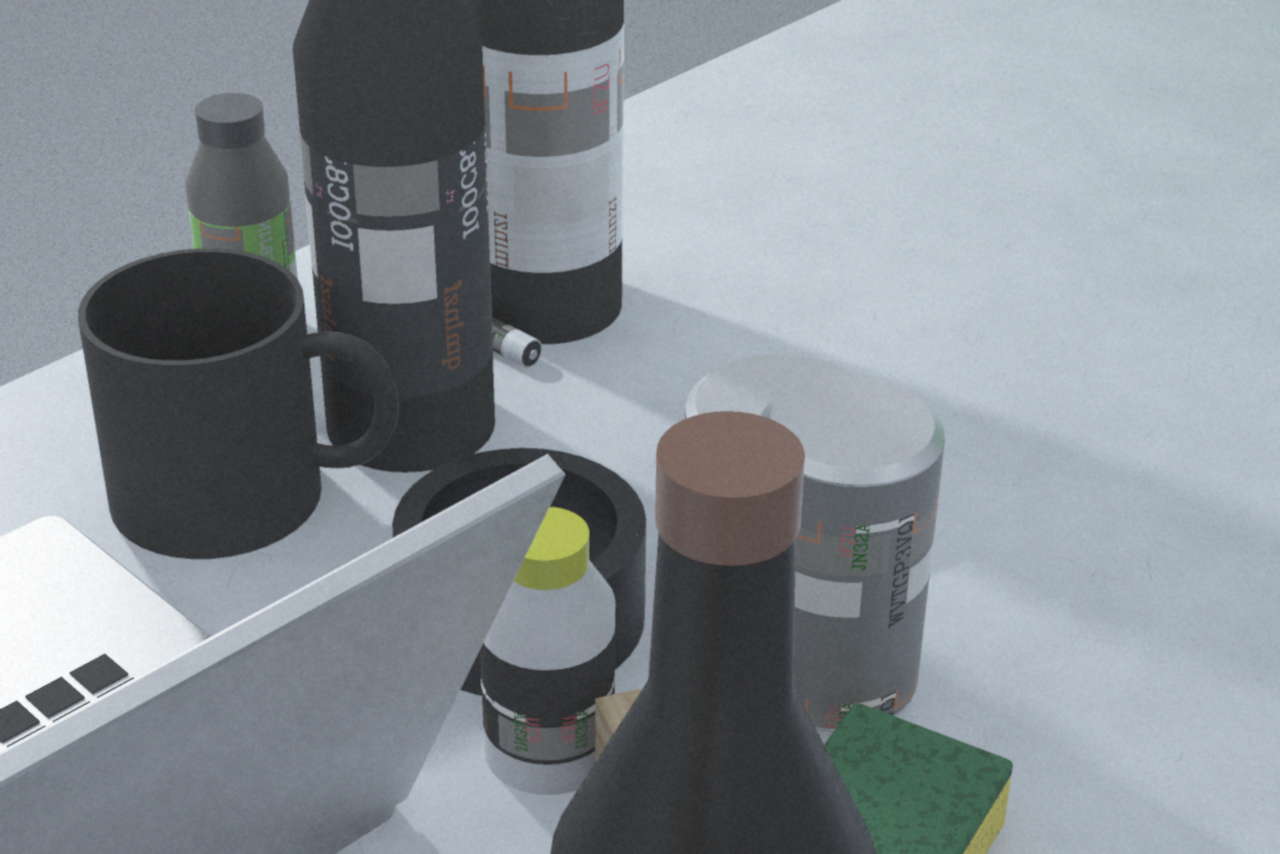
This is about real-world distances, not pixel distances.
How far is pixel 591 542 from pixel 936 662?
0.146 metres

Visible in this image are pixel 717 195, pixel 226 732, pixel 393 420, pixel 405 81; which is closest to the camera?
pixel 226 732

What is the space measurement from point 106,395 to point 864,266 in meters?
0.407

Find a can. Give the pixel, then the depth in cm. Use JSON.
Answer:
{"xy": [861, 540], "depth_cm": 74.6}

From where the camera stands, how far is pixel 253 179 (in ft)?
3.160

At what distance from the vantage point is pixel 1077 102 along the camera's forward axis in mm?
1241

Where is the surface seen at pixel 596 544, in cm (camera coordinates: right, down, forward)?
(-1.8, 4.7, 86.5)

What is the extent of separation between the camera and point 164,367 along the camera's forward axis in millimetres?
830

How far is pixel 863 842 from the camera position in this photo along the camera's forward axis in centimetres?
48.9

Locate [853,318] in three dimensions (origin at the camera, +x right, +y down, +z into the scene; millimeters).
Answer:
(104, -53, 1044)

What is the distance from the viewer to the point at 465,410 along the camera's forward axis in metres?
0.930

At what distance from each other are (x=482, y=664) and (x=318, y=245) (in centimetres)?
22.0

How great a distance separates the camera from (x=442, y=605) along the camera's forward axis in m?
0.620

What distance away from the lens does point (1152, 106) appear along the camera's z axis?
123.8 centimetres

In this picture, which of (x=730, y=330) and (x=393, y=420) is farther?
(x=730, y=330)

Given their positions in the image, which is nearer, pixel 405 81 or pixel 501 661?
pixel 501 661

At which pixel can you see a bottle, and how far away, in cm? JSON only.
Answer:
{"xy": [548, 663], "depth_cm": 73.8}

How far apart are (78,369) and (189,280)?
12.2cm

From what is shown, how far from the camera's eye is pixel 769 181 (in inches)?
45.60
